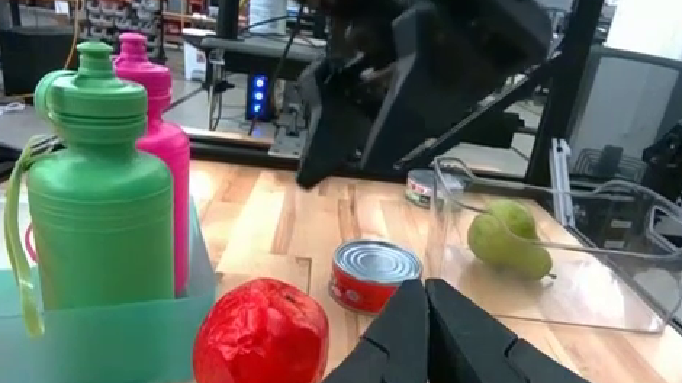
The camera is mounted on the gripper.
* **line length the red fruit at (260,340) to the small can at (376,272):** 6.8 inches
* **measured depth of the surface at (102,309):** 10.4 inches
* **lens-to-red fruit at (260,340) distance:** 10.0 inches
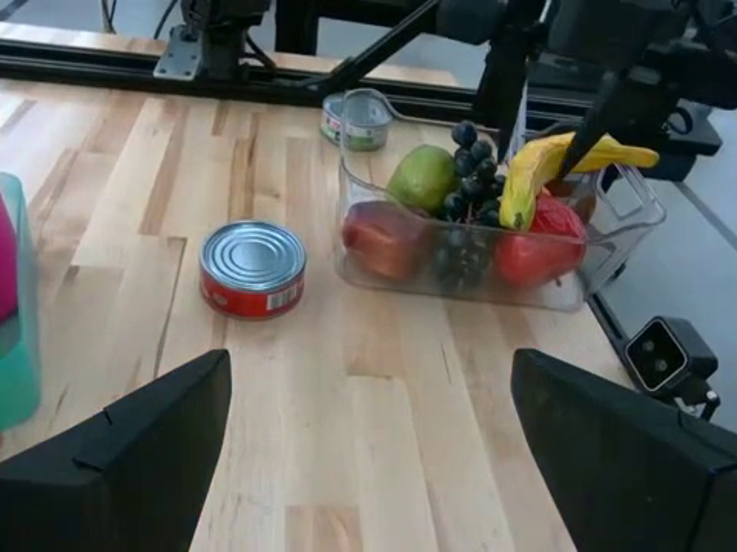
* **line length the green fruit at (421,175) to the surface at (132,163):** 11.8 inches
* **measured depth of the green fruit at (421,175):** 17.8 inches
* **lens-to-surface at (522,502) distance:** 12.5 inches
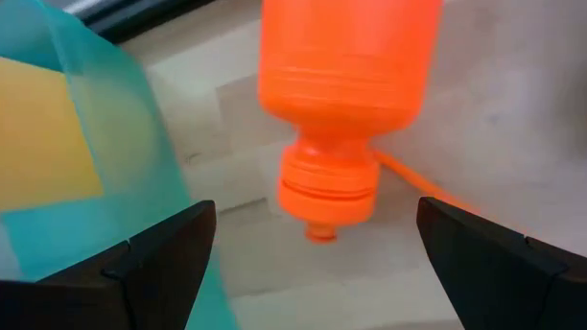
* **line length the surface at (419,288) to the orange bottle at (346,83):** 4.9 inches
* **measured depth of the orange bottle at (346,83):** 4.5 inches
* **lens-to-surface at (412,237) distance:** 6.7 inches
